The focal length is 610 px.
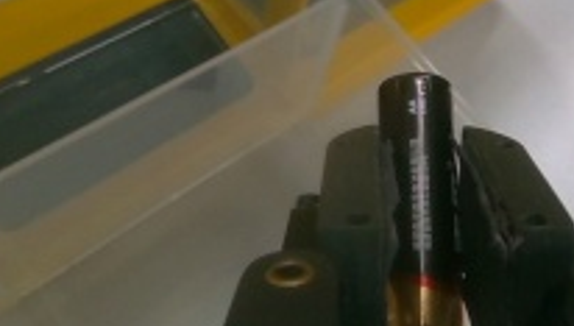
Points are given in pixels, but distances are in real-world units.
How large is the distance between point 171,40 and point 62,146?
0.409ft

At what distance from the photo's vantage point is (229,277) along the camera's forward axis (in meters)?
0.229

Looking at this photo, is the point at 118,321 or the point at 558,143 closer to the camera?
the point at 118,321

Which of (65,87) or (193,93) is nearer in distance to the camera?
(193,93)

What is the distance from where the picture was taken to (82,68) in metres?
0.251

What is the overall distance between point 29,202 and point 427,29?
7.02 inches

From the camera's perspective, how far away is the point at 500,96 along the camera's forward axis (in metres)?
0.276

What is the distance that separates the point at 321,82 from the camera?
20.9cm

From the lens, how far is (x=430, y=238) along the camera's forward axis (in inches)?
3.77

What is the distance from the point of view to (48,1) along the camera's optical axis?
0.424 ft

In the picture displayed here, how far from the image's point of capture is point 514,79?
28.0cm

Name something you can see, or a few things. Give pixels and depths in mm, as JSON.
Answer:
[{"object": "drawer", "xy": [121, 154], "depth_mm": 160}]

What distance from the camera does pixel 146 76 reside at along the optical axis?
0.250 metres

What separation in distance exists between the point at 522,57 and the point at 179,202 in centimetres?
17.7

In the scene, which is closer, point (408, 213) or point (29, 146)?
point (408, 213)

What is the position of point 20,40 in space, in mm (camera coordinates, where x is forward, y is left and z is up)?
(129, 53, 25)

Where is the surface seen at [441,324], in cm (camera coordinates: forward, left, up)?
(9.2, -2.4, -2.5)
